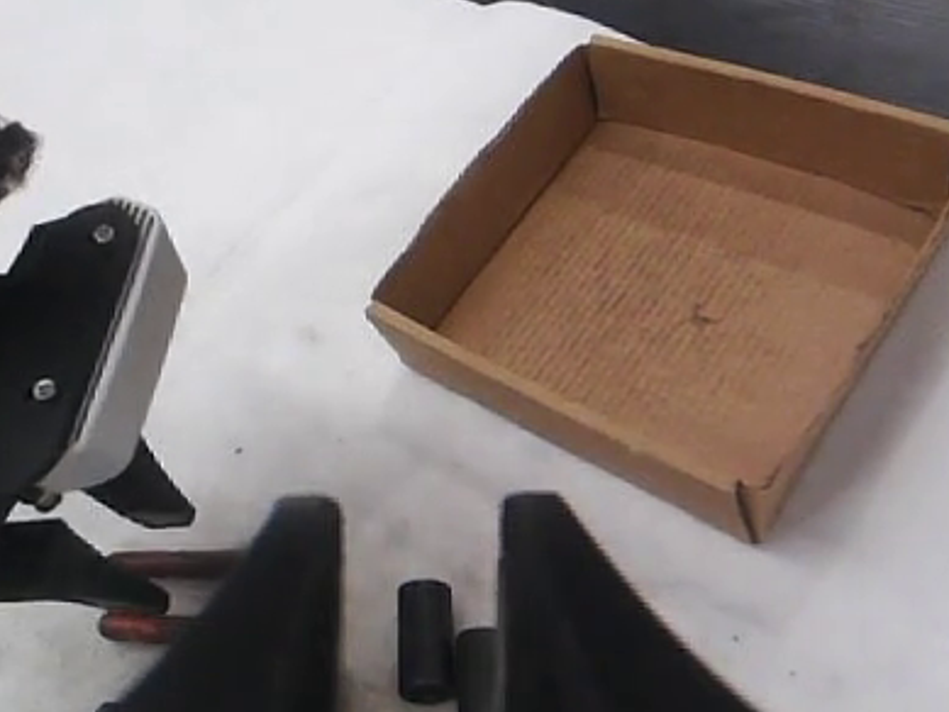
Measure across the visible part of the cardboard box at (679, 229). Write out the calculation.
True span ≈ 15.9 cm
Edge pixels: (566, 448), (760, 73)
Span in pixels = √((760 − 566)² + (448 − 73)²) = 422 px
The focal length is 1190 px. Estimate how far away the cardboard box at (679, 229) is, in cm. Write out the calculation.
Depth = focal length × true span / span in pixels = 1190 × 15.9 / 422 = 44.8 cm
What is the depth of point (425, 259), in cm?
45.5
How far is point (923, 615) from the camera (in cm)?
34.8
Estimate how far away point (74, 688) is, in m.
0.416
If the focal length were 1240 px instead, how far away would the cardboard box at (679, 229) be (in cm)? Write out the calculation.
Depth = focal length × true span / span in pixels = 1240 × 15.9 / 422 = 46.7 cm
